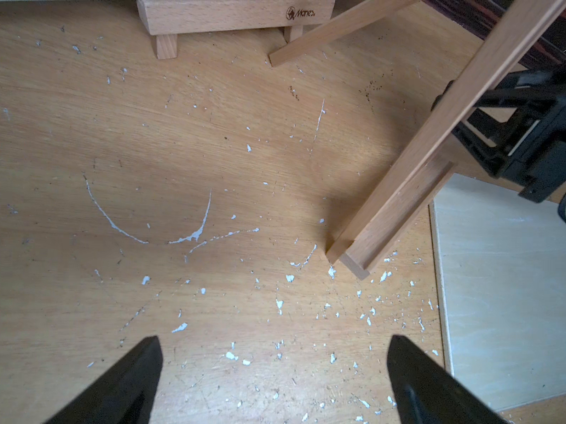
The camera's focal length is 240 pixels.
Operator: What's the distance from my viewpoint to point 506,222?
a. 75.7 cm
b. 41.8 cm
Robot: b
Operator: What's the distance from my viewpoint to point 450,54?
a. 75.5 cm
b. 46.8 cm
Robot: b
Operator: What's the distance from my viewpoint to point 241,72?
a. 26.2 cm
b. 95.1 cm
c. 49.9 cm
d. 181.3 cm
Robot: a
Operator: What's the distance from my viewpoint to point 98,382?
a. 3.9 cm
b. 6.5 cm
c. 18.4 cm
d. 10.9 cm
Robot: b
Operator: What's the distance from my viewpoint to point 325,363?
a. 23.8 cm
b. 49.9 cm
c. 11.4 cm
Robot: a
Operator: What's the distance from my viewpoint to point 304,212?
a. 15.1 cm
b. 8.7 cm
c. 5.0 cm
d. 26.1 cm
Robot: d
